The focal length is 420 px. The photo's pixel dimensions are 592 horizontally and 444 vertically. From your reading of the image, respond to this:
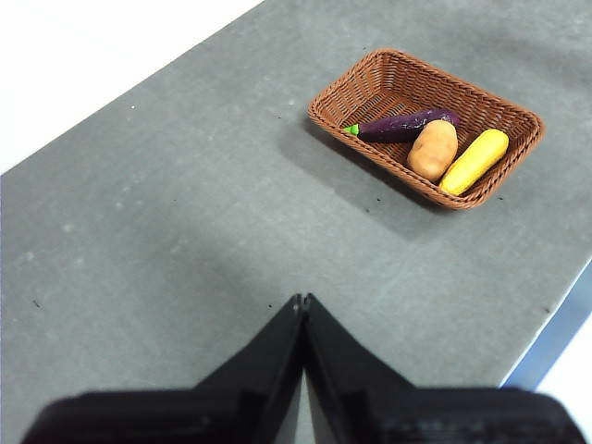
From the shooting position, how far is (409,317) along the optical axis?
0.51m

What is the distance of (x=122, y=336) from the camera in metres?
0.54

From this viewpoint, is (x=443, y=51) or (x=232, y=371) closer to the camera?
(x=232, y=371)

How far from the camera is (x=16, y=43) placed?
630 mm

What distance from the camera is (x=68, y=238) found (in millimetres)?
634

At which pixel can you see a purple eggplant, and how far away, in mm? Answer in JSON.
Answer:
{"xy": [407, 125], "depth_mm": 602}

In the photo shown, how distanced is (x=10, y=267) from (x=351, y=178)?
51.8 cm

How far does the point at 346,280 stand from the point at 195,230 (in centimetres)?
23.4

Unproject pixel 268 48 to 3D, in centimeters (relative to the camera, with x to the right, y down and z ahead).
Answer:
(-6.7, -34.1, 82.4)

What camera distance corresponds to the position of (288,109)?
726 mm

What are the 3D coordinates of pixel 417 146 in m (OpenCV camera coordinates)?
(0.153, -0.102, 0.562)

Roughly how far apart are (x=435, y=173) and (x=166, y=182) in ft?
1.34

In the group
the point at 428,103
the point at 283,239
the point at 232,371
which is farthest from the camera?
the point at 428,103

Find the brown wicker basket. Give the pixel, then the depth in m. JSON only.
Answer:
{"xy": [361, 78], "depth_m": 0.670}

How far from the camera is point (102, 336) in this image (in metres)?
0.54

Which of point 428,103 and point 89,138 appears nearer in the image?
point 428,103

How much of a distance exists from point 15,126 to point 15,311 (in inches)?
12.49

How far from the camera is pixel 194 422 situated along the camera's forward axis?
52 mm

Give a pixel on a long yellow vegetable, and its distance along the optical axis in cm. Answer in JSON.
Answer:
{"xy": [474, 162], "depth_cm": 54.3}

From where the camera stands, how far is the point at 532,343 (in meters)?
0.48

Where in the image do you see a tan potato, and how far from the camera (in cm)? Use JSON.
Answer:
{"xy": [434, 151], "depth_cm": 54.7}
